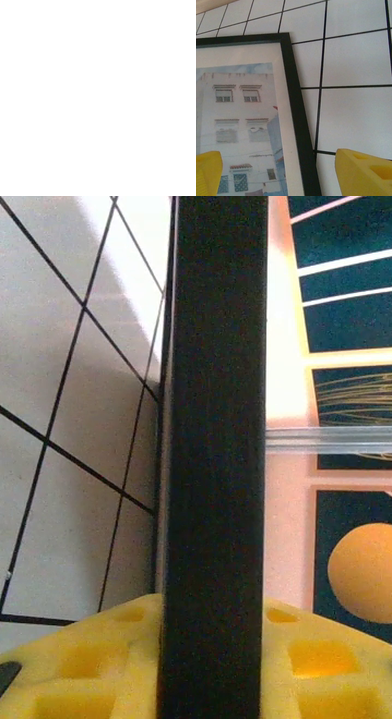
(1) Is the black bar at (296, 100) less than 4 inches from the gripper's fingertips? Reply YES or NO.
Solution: NO
